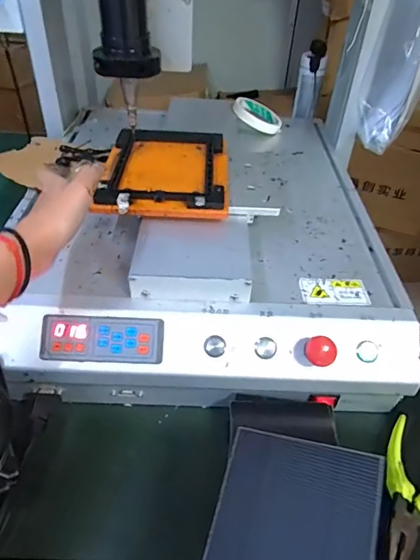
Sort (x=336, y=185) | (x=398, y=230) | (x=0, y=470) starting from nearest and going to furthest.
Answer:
(x=0, y=470) < (x=336, y=185) < (x=398, y=230)

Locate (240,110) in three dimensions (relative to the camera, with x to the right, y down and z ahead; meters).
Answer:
(0.053, -0.300, 0.751)

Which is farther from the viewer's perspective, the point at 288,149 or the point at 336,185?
the point at 288,149

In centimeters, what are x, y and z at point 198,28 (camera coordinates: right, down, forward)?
(-5.1, -112.4, 189.1)

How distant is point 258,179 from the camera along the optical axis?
1.783ft

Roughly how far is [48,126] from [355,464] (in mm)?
670

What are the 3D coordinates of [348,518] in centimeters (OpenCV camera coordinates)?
(8.3, 14.4, 25.5)

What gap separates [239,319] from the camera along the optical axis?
41.7 centimetres

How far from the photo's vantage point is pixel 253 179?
1.770ft

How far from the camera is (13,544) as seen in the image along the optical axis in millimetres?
365

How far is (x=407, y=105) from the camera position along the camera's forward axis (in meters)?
0.618

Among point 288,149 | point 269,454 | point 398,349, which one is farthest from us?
point 288,149

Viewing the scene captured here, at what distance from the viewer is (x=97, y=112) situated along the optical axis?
31.03 inches

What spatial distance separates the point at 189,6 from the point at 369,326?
43.1cm

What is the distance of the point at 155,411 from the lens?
1.532 ft

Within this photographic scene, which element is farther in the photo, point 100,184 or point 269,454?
point 100,184

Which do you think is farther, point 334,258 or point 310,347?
point 334,258

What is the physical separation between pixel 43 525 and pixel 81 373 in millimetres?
136

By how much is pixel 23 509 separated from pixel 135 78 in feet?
1.611

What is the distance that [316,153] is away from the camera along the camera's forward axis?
2.322 feet

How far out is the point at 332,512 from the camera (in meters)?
0.262

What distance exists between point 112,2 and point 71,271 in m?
0.297

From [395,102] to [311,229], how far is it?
258 mm
